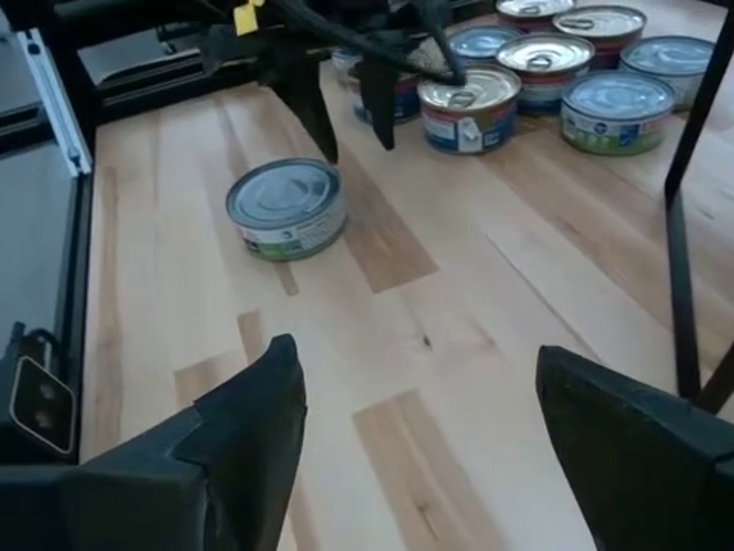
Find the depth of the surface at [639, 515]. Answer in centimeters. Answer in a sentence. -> I'd say 7.1 cm.
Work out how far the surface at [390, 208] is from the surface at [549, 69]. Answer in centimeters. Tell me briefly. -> Estimated: 18.9 cm.
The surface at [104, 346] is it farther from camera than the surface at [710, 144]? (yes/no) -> No.
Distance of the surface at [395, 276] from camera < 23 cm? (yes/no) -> No.
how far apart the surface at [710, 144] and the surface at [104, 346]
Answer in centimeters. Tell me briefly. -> roughly 47.0 cm
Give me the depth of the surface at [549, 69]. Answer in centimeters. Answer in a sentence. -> I'd say 41.8 cm.
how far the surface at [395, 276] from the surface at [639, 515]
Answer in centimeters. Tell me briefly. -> ~26.2 cm
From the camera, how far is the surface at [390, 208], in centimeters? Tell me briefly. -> Somewhere near 38.3 cm.
